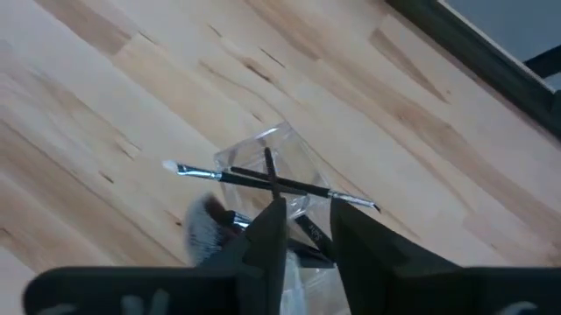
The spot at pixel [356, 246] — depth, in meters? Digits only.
0.078

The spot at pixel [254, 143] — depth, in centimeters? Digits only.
26.7

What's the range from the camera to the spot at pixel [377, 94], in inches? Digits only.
11.2

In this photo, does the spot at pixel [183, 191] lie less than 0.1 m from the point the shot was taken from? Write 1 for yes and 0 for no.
0

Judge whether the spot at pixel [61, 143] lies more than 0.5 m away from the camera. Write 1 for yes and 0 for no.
0

